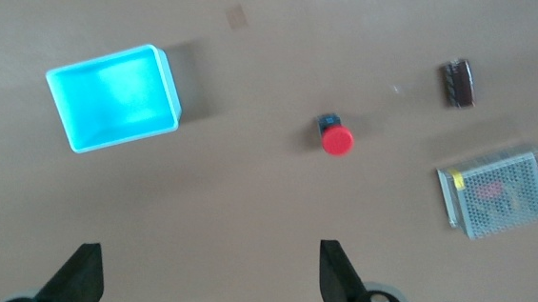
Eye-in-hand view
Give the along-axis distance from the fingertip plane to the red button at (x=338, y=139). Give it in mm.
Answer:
In the gripper's forward direction, the gap from the tips to the red button at (x=338, y=139) measures 298 mm.
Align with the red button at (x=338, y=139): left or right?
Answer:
From the hand's current position, the red button at (x=338, y=139) is to the right.
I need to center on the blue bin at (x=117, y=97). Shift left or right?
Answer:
Relative to the end effector, the blue bin at (x=117, y=97) falls on the left.
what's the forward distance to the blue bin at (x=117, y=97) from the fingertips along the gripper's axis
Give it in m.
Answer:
The approach depth from the fingertips to the blue bin at (x=117, y=97) is about 0.375 m.
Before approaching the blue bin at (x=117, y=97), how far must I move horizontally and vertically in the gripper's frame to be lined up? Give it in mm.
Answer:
To line the gripper up with the blue bin at (x=117, y=97) in its own frame, it should move 162 mm to the left and 49 mm up.
